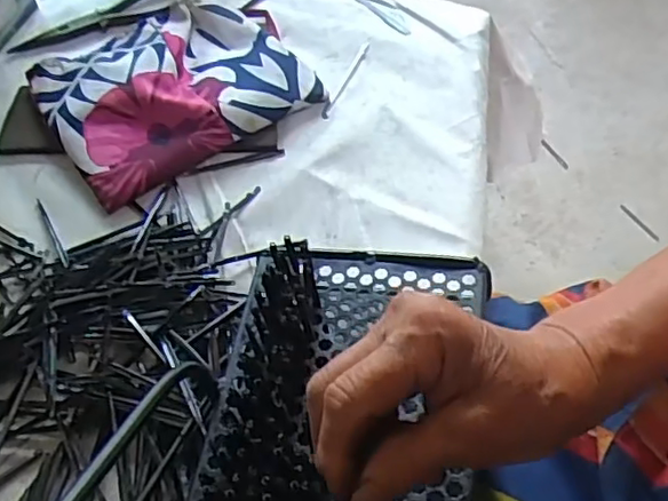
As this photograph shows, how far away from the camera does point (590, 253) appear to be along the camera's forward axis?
1221 mm

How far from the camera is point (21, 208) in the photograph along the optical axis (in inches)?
23.76

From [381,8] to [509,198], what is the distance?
63.6 cm

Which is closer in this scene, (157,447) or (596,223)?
(157,447)

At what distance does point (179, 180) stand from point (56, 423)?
0.232 m

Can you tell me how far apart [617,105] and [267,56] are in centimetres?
102.3

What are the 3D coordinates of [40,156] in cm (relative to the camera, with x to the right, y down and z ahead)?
(-26.8, -8.6, 63.7)

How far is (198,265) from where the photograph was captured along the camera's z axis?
538 millimetres

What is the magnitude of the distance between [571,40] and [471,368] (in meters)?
1.532

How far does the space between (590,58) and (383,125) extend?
111.5 cm

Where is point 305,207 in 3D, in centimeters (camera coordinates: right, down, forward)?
(-2.3, -3.5, 57.5)

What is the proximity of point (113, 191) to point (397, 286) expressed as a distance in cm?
28.3

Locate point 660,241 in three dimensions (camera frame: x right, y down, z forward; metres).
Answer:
(0.569, -0.015, 1.221)

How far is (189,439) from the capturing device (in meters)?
0.441

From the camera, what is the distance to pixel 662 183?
1292mm

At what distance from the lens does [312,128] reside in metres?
0.641

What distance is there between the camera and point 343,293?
434mm

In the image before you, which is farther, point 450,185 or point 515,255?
point 515,255

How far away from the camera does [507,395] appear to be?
262mm

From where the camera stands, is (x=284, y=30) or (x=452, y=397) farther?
(x=284, y=30)

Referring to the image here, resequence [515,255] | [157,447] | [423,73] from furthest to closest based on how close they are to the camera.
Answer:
[515,255]
[423,73]
[157,447]

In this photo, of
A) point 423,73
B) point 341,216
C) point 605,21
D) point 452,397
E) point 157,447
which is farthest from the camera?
point 605,21

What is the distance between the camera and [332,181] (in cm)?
59.1
